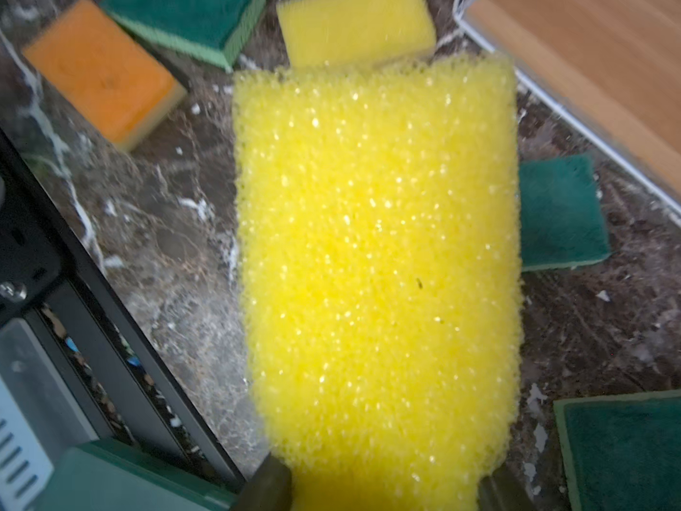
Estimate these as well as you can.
(1) Which is nearer to us in this shot, point (225, 29) or the sponge located at (377, 246)? Answer in a sentence.
Solution: The closer one is the sponge located at (377, 246).
(2) Can you tell how far point (246, 40) is from the camera? Give it in inches. Tell me briefly.
Solution: 11.6 in.
(3) Guess how far point (569, 100) is from the lens. Give it in inches. Answer in a sentence.
Solution: It's roughly 8.9 in from the lens.
